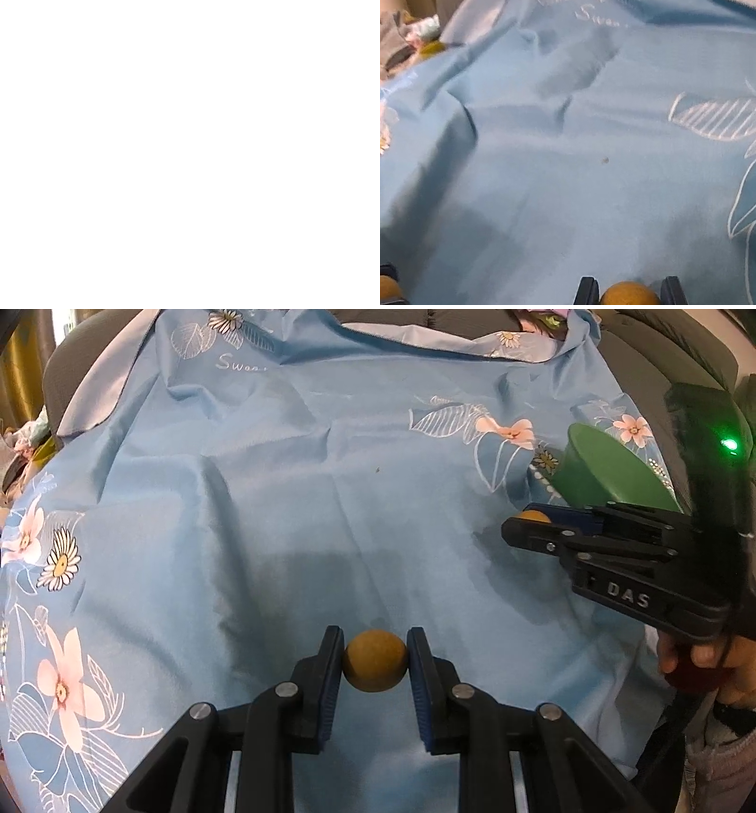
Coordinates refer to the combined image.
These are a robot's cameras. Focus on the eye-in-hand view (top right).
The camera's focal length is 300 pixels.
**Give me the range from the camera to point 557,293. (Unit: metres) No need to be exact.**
0.15 m

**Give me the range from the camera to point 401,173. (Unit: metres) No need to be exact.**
0.27 m

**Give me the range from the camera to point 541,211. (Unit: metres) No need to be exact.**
0.20 m

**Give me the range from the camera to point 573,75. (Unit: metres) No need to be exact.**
0.28 m

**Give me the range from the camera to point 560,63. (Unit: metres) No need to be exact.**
0.29 m

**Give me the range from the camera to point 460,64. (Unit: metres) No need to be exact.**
0.42 m

